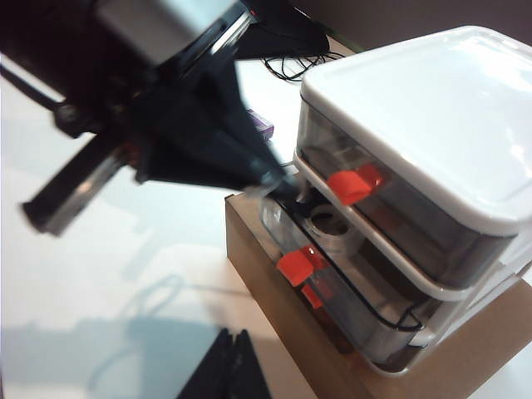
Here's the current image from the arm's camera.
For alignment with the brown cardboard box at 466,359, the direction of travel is right.
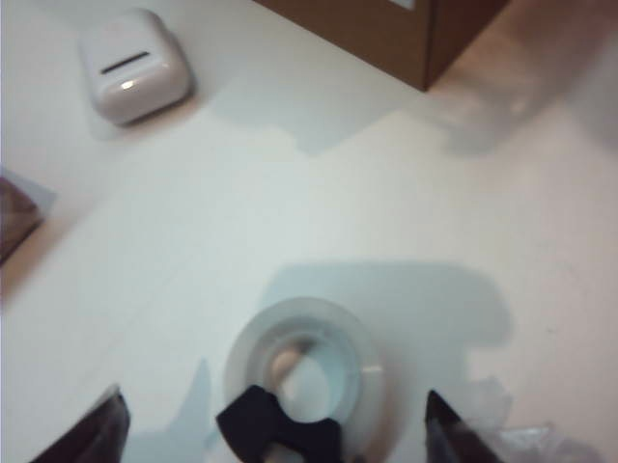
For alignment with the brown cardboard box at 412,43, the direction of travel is right.
